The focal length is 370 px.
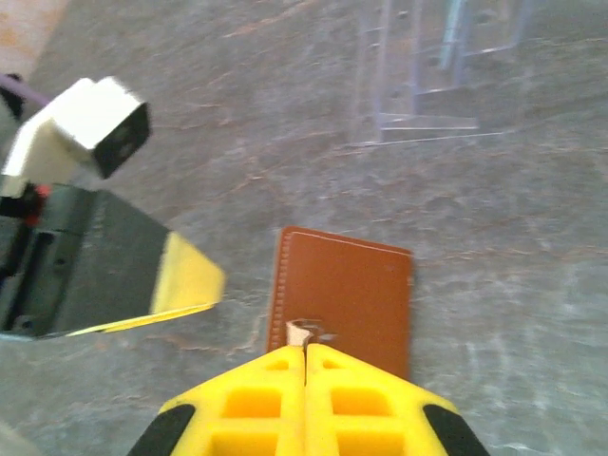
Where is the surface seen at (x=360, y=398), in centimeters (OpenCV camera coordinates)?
(1.0, 3.3, 7.1)

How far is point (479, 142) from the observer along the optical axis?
8.60 inches

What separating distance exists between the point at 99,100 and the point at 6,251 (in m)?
0.089

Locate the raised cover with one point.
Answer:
(346, 290)

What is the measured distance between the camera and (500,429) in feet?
0.556

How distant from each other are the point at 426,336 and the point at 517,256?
0.063 meters

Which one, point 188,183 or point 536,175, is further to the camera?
point 188,183

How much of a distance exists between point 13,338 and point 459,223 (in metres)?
0.212

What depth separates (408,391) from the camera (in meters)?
0.068

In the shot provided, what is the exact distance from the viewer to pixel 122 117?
7.44 inches

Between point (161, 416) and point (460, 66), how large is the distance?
256mm

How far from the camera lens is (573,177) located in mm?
191

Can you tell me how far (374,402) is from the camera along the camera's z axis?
71 mm

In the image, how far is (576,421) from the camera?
16.0 centimetres

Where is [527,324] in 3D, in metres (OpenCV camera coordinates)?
(0.107, 0.048, 0.179)

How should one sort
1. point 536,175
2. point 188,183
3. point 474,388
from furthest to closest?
point 188,183, point 536,175, point 474,388

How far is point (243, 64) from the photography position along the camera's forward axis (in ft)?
1.091

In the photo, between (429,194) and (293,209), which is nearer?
(429,194)
